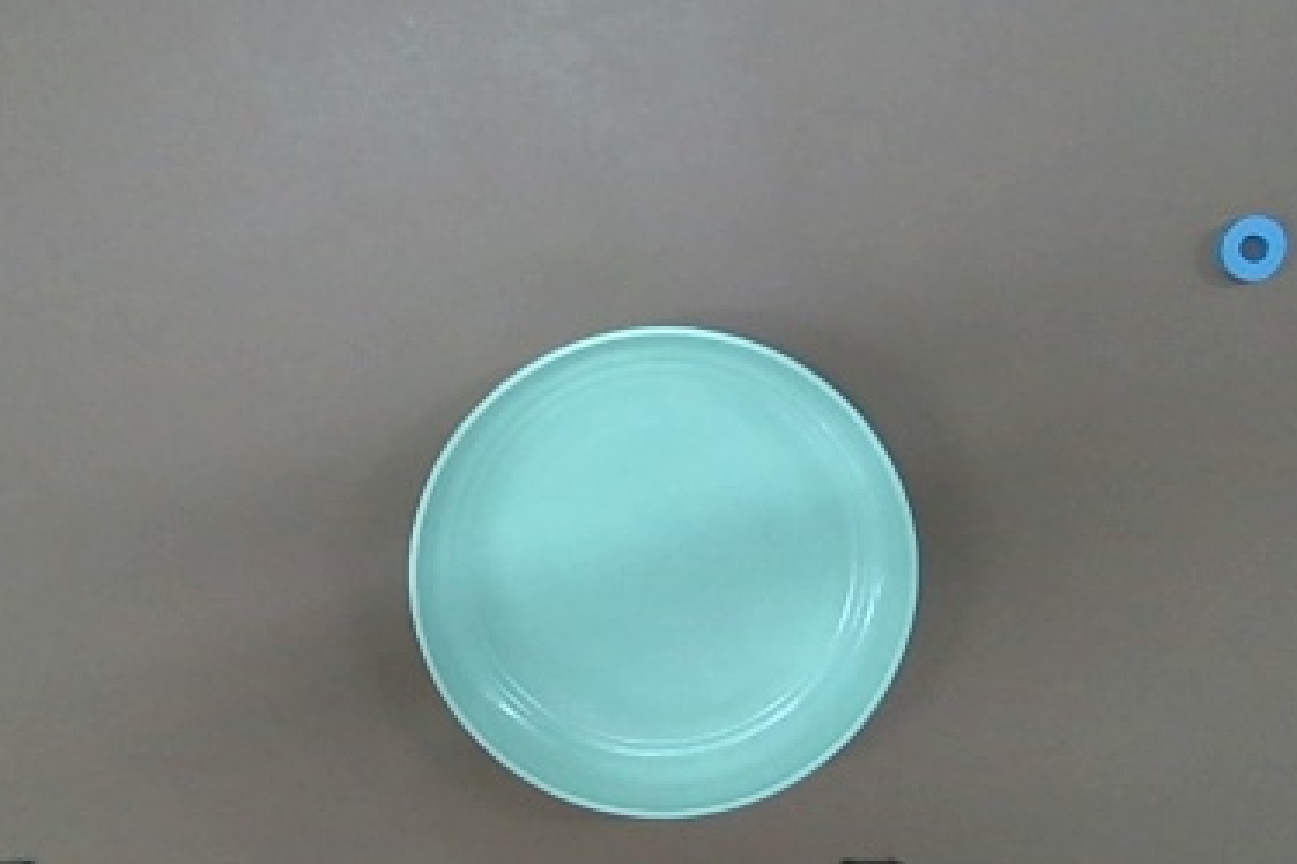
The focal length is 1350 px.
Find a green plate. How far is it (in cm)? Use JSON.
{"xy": [667, 539], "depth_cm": 54.5}
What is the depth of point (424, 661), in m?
0.56
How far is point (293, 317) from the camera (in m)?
0.54
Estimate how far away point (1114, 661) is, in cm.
54.9
